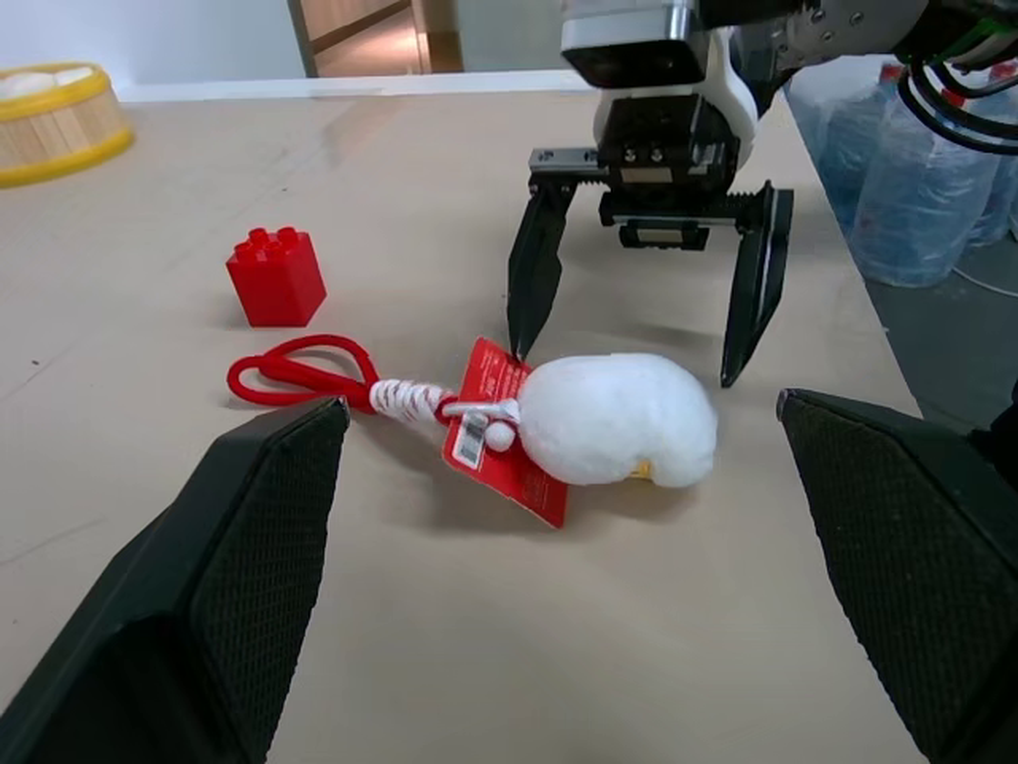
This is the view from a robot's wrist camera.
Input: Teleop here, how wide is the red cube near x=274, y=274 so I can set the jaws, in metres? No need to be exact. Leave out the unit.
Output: 0.04
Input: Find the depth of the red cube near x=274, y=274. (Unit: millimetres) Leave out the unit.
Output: 293
